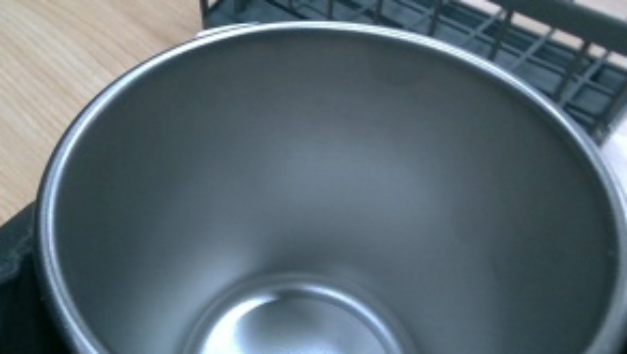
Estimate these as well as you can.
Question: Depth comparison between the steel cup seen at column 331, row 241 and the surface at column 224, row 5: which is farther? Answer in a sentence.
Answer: Looking at the steel cup seen at column 331, row 241 and the surface at column 224, row 5, the one further back is the surface at column 224, row 5.

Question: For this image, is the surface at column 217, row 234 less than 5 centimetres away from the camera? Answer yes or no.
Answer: no

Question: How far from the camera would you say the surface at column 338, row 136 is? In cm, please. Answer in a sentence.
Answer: Seen from the camera, the surface at column 338, row 136 lies at a depth of 10.9 centimetres.

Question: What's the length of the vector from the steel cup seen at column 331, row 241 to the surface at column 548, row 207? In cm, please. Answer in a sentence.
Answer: The segment joining the steel cup seen at column 331, row 241 and the surface at column 548, row 207 has a length of 5.1 centimetres.

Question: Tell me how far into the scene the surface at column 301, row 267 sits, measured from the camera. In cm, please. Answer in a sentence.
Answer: The surface at column 301, row 267 lies at roughly 12.3 centimetres from the camera.

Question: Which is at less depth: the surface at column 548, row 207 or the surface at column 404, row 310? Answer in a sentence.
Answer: Between the surface at column 548, row 207 and the surface at column 404, row 310, the lens is nearest to the surface at column 548, row 207.

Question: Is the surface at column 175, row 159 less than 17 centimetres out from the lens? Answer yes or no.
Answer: yes

